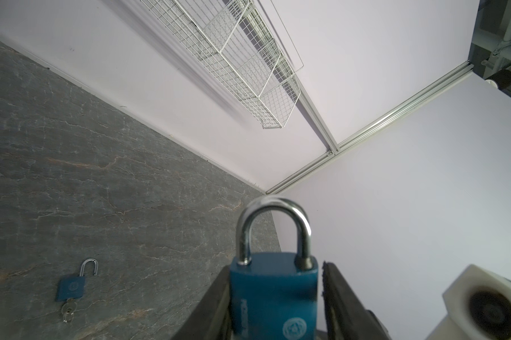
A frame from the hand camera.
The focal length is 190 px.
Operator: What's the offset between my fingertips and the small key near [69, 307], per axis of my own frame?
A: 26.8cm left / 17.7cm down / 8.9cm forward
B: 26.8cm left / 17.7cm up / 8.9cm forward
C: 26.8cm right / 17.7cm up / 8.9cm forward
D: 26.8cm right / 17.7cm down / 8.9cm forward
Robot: A
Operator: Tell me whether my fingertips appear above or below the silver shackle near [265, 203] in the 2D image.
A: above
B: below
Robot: B
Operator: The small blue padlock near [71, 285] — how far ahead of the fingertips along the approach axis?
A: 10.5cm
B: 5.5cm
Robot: A
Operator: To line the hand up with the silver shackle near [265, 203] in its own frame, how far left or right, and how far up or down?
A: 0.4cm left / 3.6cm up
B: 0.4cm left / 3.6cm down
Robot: A
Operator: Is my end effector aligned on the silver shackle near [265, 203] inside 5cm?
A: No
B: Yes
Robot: B
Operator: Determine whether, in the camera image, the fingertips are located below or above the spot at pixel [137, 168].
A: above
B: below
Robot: B
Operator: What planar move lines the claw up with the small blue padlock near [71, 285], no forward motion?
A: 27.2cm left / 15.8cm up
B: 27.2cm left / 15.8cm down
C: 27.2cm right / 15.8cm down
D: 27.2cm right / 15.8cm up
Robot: B
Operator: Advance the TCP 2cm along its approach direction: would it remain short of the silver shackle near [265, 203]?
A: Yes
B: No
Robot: B
